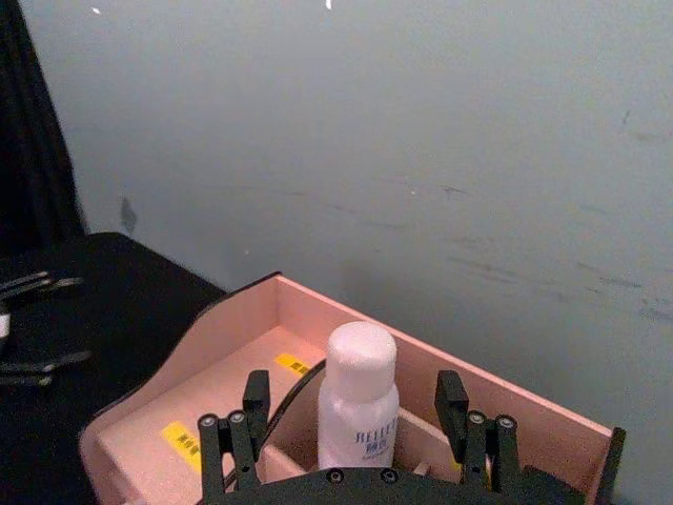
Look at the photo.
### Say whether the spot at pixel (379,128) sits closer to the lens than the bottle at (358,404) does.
no

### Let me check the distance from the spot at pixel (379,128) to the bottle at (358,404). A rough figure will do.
about 244 mm

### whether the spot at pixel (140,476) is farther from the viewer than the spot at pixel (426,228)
no

